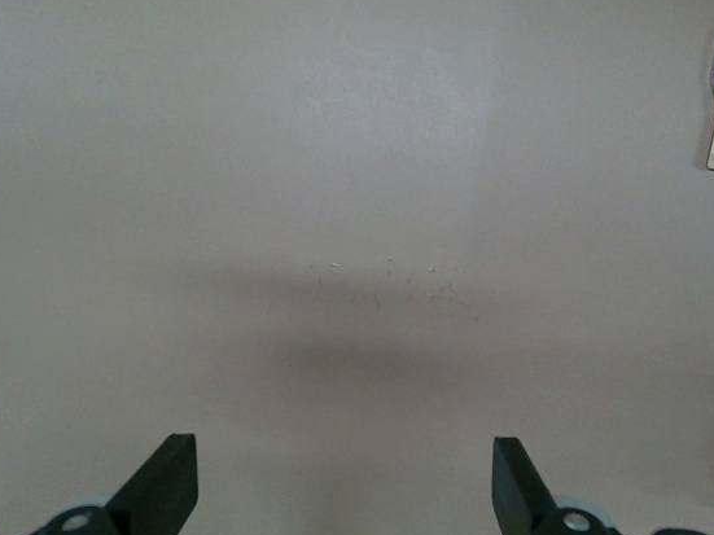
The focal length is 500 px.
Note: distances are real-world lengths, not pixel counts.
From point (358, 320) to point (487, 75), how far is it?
310mm

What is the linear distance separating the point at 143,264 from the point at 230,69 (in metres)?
0.244

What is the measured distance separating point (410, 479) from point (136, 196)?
0.471 metres

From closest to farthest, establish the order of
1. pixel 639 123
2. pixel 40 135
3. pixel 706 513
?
pixel 639 123, pixel 40 135, pixel 706 513

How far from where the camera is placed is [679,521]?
0.616m

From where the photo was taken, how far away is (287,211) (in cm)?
57.4

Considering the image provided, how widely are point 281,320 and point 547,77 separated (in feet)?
1.330

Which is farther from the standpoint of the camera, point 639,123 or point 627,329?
point 627,329

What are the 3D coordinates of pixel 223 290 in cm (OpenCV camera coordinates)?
(-15.5, 2.7, 59.4)

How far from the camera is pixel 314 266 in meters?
0.583

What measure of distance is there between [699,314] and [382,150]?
41.7 centimetres

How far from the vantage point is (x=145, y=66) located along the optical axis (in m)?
0.552

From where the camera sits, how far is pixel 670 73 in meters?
0.525

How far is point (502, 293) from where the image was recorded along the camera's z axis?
57.8 cm

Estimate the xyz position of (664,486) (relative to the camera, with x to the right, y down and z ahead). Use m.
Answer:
(0.383, 0.273, 0.609)

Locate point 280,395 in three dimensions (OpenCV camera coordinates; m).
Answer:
(-0.092, 0.155, 0.613)

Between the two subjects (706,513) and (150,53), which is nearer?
(150,53)

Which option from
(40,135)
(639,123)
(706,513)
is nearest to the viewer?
(639,123)

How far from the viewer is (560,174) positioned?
55.0 cm

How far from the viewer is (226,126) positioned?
0.560m

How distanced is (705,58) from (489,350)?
1.311 ft

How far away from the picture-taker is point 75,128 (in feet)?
1.865
